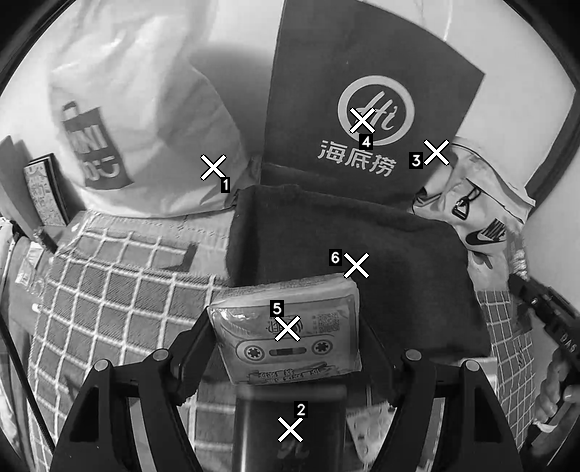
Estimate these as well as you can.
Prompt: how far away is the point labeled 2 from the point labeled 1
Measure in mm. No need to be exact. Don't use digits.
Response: Two hundred forty-six millimetres.

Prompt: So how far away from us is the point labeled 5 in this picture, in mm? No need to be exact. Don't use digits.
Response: Ninety-seven millimetres.

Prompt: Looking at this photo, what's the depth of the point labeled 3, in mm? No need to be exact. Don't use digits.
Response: Two hundred eleven millimetres.

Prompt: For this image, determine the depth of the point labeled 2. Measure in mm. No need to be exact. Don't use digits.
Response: One hundred fourteen millimetres.

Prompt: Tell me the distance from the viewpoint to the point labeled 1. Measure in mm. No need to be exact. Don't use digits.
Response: Two hundred eighteen millimetres.

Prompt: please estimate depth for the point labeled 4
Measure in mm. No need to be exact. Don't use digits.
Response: One hundred ninety-six millimetres.

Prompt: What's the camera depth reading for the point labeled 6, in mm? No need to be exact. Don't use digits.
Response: Two hundred sixty-two millimetres.

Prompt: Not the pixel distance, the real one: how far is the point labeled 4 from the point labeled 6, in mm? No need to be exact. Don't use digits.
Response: One hundred sixty-nine millimetres.

